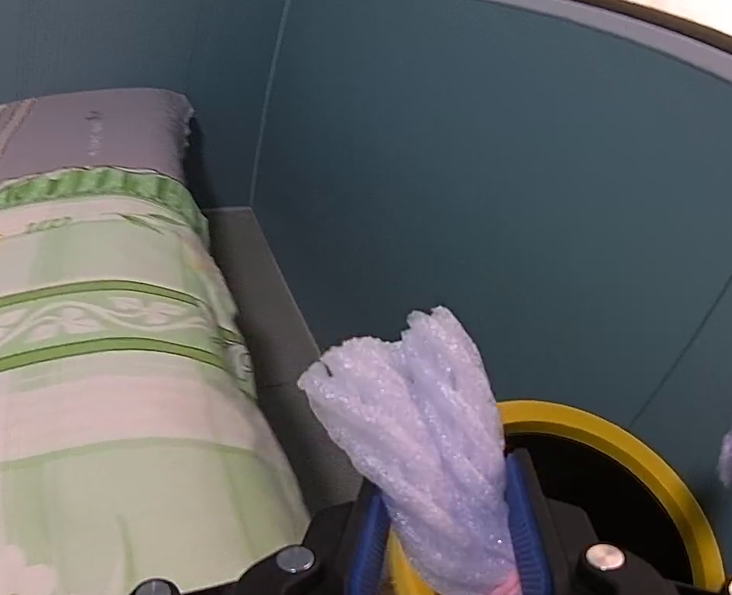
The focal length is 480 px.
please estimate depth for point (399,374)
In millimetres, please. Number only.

106

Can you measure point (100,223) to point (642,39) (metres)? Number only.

0.604

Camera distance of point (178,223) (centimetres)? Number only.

58.1

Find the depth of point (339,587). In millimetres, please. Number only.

68

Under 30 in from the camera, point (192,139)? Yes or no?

no

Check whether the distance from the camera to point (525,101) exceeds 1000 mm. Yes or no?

no

